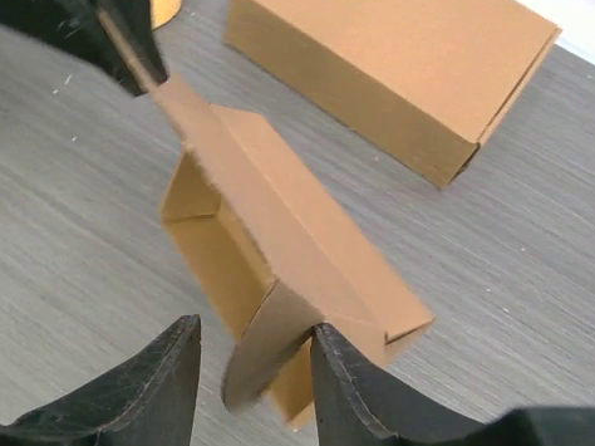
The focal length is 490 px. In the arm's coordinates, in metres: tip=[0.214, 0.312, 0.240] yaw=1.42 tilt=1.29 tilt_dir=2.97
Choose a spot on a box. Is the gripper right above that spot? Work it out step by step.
Box: at (418, 59)
Going straight down, the gripper lands at: (234, 423)
Offset right in the image ≈ 0.147 m
Offset up in the image ≈ 0.294 m
Image right, in the arm's axes = (cos(yaw), sin(yaw)) = (cos(1.42), sin(1.42)) = (0.150, 0.989)
Image up, in the arm's axes = (-sin(yaw), cos(yaw)) = (-0.989, 0.150)
Move = offset right · image right + offset up · image up = 0.147 · (0.150, 0.989) + 0.294 · (-0.989, 0.150) = (-0.269, 0.189) m
Target = tip + move = (0.214, 0.312) + (-0.269, 0.189) = (-0.055, 0.501) m
Length of the move = √((-0.269)² + 0.189²) = 0.329 m
Lined up (within 0.02 m)? 0.329 ≥ 0.02, so no
